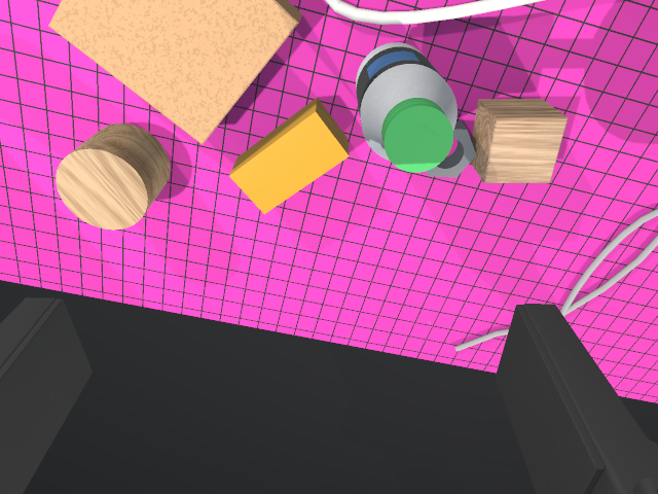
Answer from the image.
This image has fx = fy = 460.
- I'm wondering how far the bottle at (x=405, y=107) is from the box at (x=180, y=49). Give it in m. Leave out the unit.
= 0.127
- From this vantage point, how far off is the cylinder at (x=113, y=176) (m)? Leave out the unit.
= 0.272
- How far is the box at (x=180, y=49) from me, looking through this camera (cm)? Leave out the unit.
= 24.2
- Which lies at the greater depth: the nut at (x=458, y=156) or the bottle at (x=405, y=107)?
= nut
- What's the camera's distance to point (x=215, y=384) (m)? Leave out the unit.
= 1.789
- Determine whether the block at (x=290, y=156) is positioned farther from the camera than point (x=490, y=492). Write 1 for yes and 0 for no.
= 0
